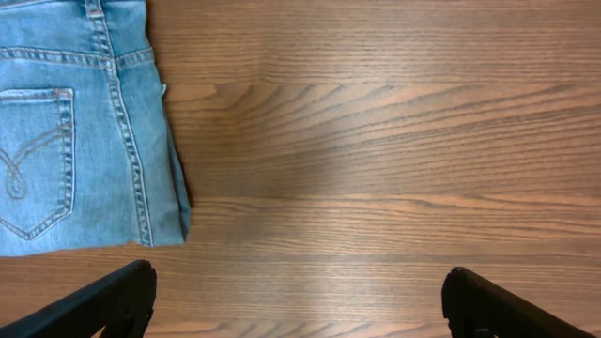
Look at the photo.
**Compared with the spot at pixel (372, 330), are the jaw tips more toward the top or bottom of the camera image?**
Top

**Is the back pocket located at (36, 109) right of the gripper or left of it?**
left

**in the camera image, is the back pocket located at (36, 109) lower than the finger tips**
Nope

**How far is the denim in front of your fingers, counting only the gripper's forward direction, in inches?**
7.2

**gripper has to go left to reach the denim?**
Yep

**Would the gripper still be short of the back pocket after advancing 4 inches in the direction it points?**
Yep

